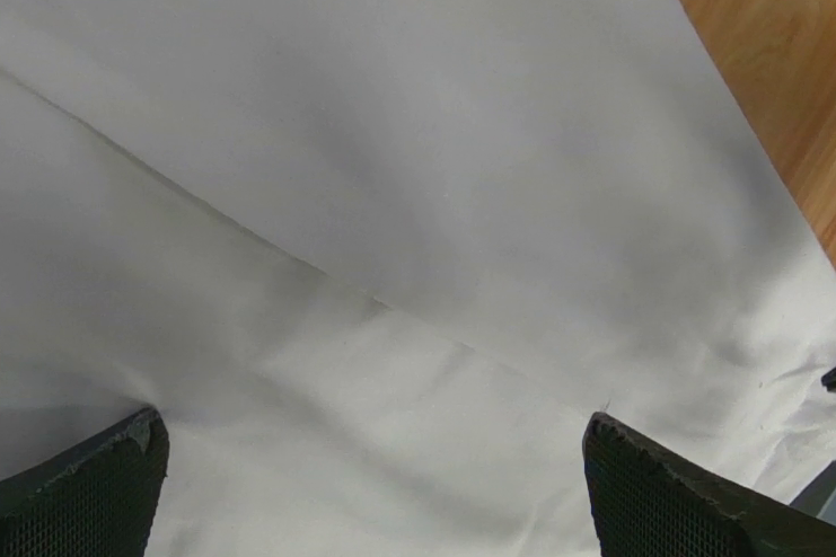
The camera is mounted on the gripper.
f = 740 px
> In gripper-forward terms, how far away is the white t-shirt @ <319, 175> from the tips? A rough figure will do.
Around 4 centimetres to go.
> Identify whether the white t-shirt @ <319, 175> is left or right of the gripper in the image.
Left, that's it.
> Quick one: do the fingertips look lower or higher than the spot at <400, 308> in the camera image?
The fingertips are lower in the camera image.
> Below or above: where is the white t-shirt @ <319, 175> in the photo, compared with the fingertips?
In the photo, the white t-shirt @ <319, 175> is above the fingertips.
